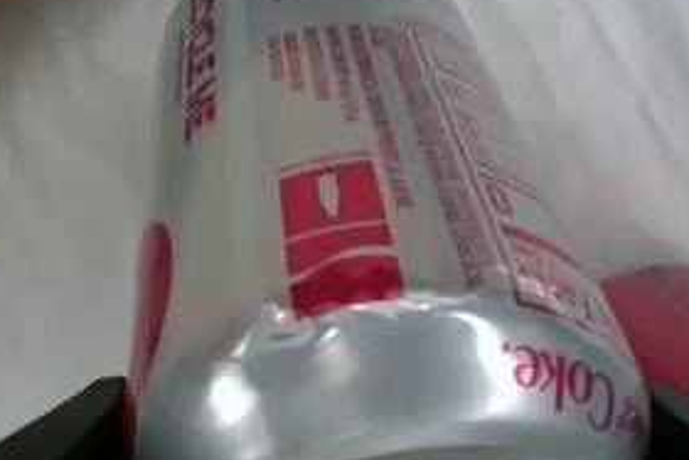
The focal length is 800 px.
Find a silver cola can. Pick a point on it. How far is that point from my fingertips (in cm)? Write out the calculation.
Where the fingertips would meet: pixel (388, 420), depth ≈ 10.9 cm
Silver cola can: pixel (394, 407), depth ≈ 7.6 cm
Forward = object depth - fingertip depth = 7.6 - 10.9 = -3.3 cm
Right of the fingertips ≈ -0.3 cm
Down from the fingertips ≈ -0.7 cm
Distance = √(forward² + right² + down²) = √((-3.3)² + (-0.3)² + (-0.7)²) = 3.4 cm
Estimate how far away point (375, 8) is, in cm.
11.3
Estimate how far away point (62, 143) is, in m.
0.193
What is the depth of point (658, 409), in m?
0.093
